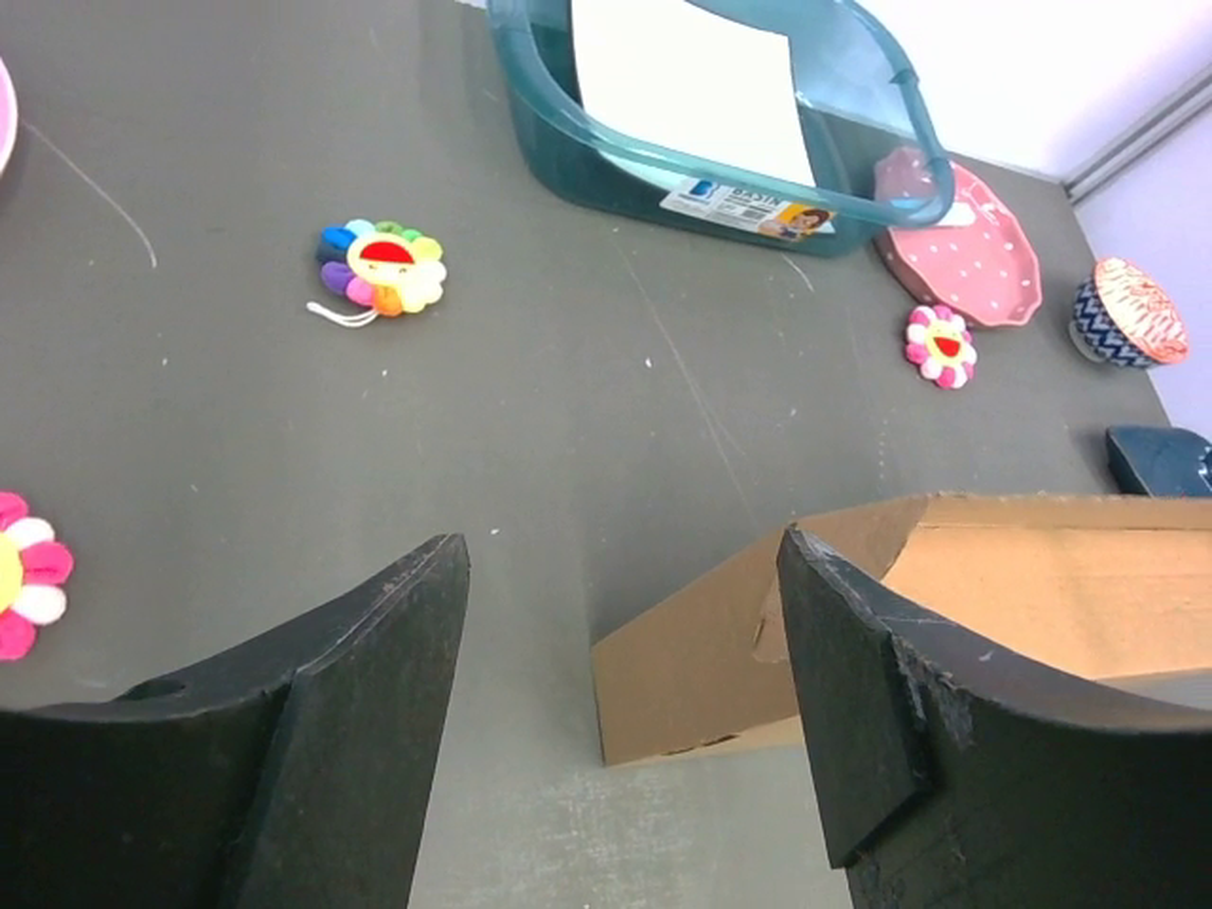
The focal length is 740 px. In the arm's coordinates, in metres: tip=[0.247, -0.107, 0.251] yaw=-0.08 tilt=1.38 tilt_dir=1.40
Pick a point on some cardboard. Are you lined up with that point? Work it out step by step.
Cardboard: pixel (1087, 586)
Going straight down, the gripper lands at: (414, 718)
Offset right in the image ≈ 0.218 m
Offset up in the image ≈ 0.037 m
Image right, in the arm's axes = (cos(yaw), sin(yaw)) = (cos(-0.08), sin(-0.08)) = (0.997, -0.080)
Image up, in the arm's axes = (-sin(yaw), cos(yaw)) = (0.080, 0.997)
Move = offset right × image right + offset up × image up = 0.218 × (0.997, -0.080) + 0.037 × (0.080, 0.997) = (0.220, 0.019) m
New position = tip + move = (0.247, -0.107) + (0.220, 0.019) = (0.467, -0.088) m
Distance to move = √(0.220² + 0.019²) = 0.221 m
Lined up (within 0.02 m)? 0.221 ≥ 0.02, so no
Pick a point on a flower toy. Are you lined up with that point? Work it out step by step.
Flower toy: pixel (385, 266)
Going straight down, the gripper lands at: (414, 718)
Offset right in the image ≈ -0.052 m
Offset up in the image ≈ 0.233 m
Image right, in the arm's axes = (cos(yaw), sin(yaw)) = (cos(-0.08), sin(-0.08)) = (0.997, -0.080)
Image up, in the arm's axes = (-sin(yaw), cos(yaw)) = (0.080, 0.997)
Move = offset right × image right + offset up × image up = -0.052 × (0.997, -0.080) + 0.233 × (0.080, 0.997) = (-0.033, 0.236) m
New position = tip + move = (0.247, -0.107) + (-0.033, 0.236) = (0.214, 0.129) m
Distance to move = √((-0.033)² + 0.236²) = 0.238 m
Lined up (within 0.02 m)? 0.238 ≥ 0.02, so no
